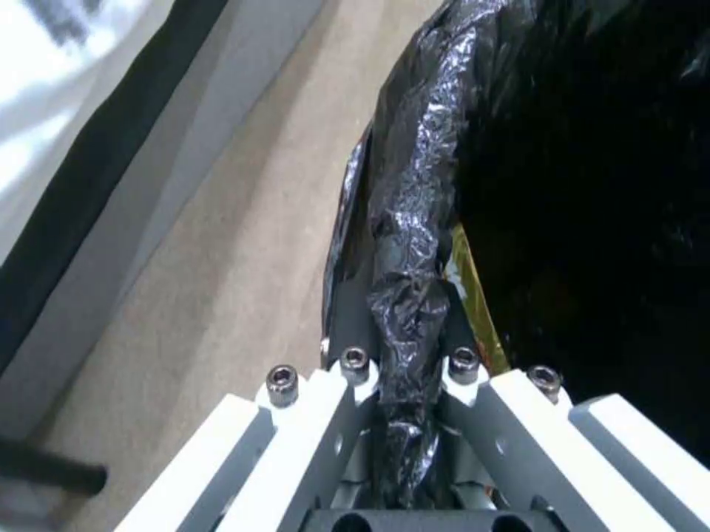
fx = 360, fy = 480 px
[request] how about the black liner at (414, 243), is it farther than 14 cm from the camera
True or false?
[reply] False.
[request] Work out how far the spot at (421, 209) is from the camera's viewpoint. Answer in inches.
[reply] 4.3 in.
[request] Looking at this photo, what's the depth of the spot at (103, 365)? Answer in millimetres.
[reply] 518 mm.
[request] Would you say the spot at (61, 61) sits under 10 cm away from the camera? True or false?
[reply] False.
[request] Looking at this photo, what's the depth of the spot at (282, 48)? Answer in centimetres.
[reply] 73.7 cm.
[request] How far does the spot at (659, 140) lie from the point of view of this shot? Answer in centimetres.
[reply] 17.8 cm.
